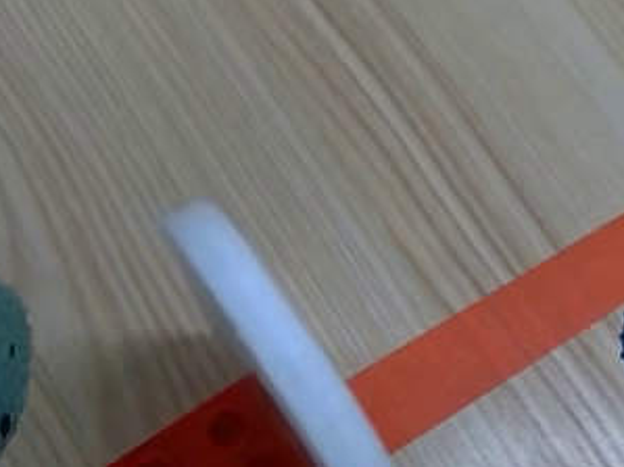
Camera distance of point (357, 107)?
Approximately 22.7 centimeters
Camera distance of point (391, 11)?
Approximately 24.0 centimeters
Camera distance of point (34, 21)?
Approximately 22.8 centimeters
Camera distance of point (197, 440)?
Approximately 17.1 centimeters
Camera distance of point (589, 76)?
Approximately 23.8 centimeters
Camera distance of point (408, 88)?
Approximately 23.1 centimeters
